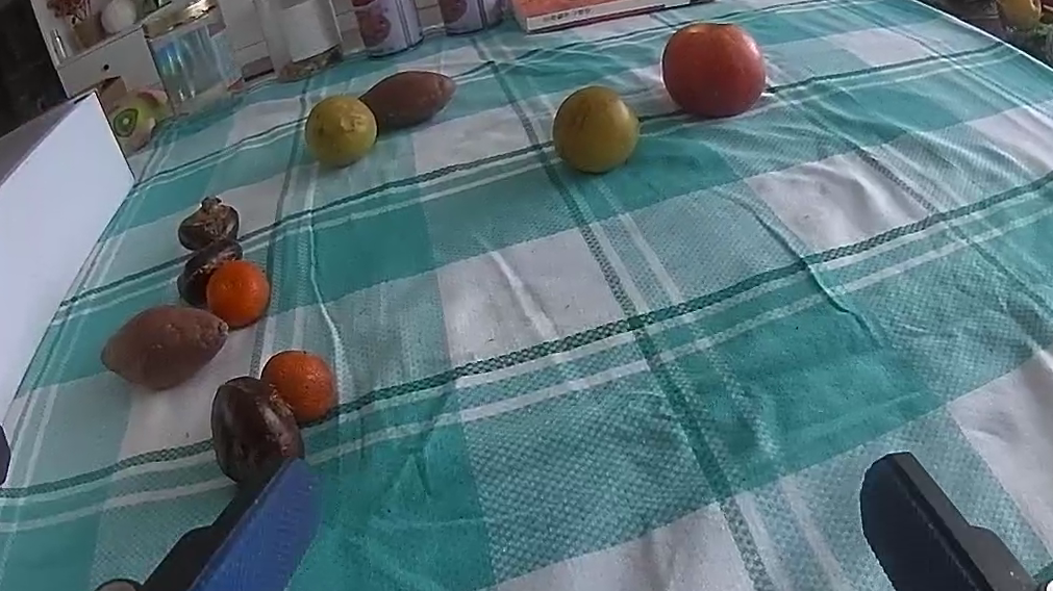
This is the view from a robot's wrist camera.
In camera depth, does carrying the brown oblong fruit located at <255, 432> to the apple located at <712, 61> take it farther from the lens or closer to the lens?
Answer: Farther
The brown oblong fruit located at <255, 432> stays where it is. Does the apple located at <712, 61> need to move up or down in the image to get there?
Answer: Down
If the apple located at <712, 61> were picked up and set down at the brown oblong fruit located at <255, 432>, which way would it have moved across the image: left or right?
Answer: Left
Assess: is the apple located at <712, 61> too wide for a finger spread of 15cm? Return a boolean.
Answer: False
